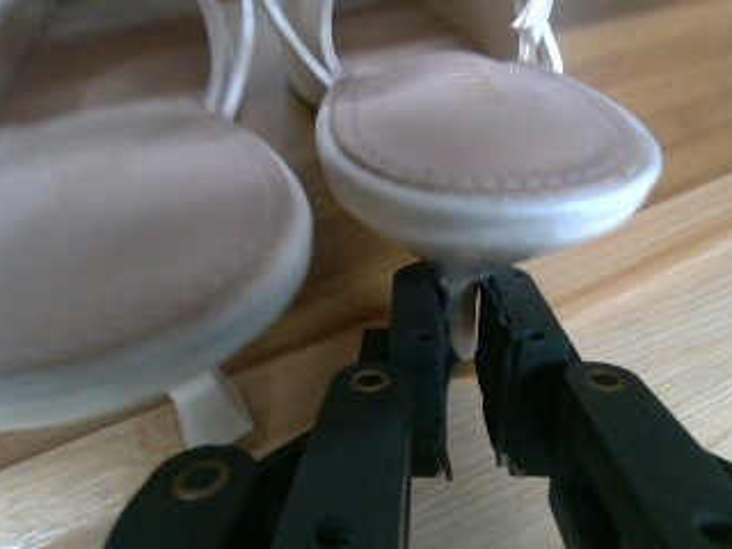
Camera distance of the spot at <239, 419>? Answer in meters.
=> 0.109 meters.
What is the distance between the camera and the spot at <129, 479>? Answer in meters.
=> 0.110 meters.
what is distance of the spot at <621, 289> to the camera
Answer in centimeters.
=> 14.8 centimeters.
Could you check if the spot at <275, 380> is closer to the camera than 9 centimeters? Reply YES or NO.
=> NO.
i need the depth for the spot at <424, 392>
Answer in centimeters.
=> 7.6 centimeters.
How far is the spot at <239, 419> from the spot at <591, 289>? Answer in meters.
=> 0.105 meters.
